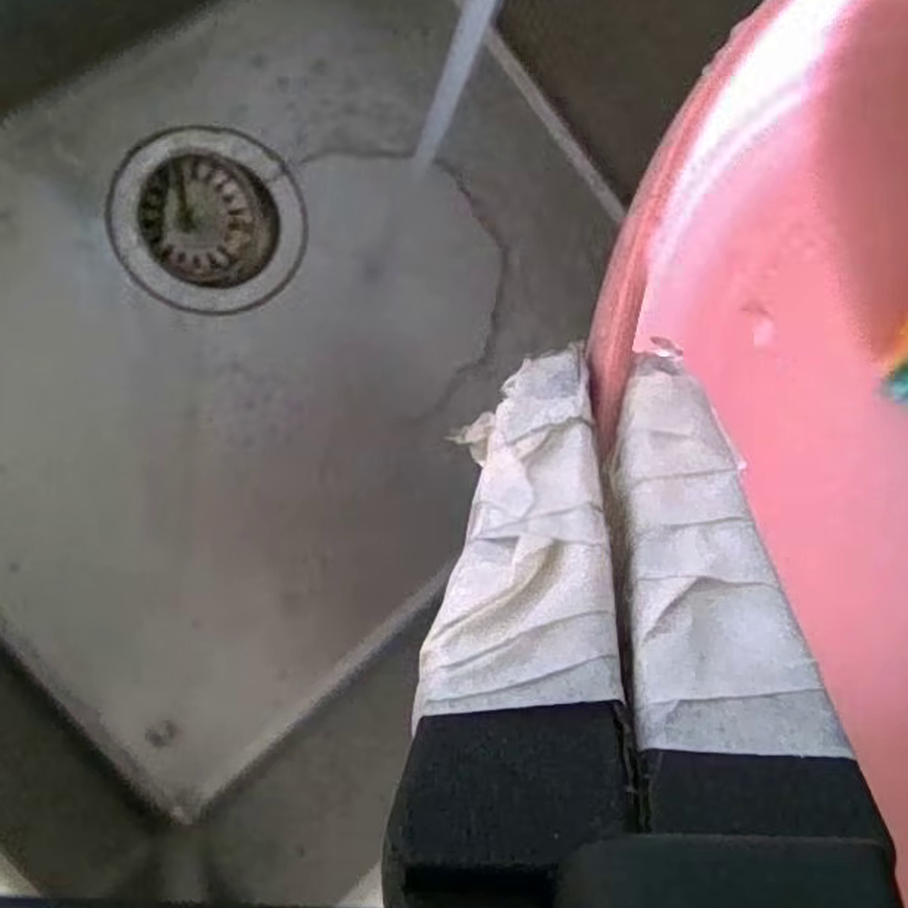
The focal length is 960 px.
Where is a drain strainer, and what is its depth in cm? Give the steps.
Position in the image: (206, 198)
Edges: (109, 220), (304, 220)
Size in the image = 304 - 109 = 195 px
Physical size ≈ 11.7 cm
Depth = focal length × physical size / size in the image = 960 × 11.7 / 195 = 57.6 cm
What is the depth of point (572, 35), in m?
0.595
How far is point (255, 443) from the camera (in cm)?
58.0
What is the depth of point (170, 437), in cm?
56.5
